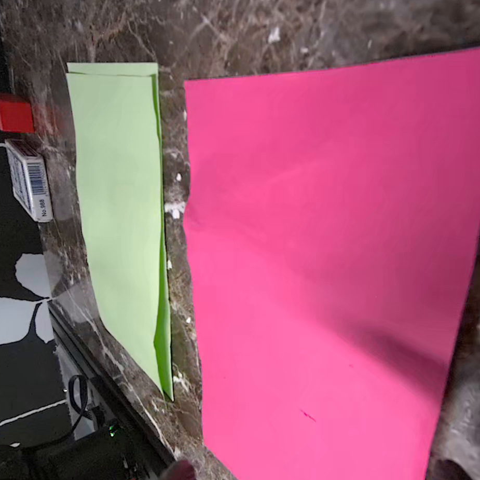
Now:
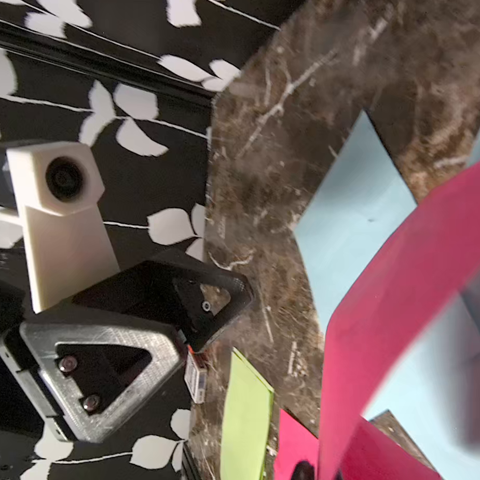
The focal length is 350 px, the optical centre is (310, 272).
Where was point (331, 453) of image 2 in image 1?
moved
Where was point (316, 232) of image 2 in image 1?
out of view
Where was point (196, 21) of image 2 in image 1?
out of view
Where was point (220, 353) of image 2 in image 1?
[53, 106]
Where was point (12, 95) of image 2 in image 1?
out of view
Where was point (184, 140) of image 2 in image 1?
out of view
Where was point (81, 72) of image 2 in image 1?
out of view
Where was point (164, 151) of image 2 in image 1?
out of view
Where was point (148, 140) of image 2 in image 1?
out of view
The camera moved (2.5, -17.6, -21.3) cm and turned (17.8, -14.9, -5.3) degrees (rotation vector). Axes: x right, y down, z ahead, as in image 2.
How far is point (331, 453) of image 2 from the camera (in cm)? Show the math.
In image 1: it moved, so can't triangulate
Depth by eye ≈ 8.8 cm
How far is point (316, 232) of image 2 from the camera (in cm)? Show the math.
In image 1: out of view, so can't triangulate
Depth by eye ≈ 36.4 cm
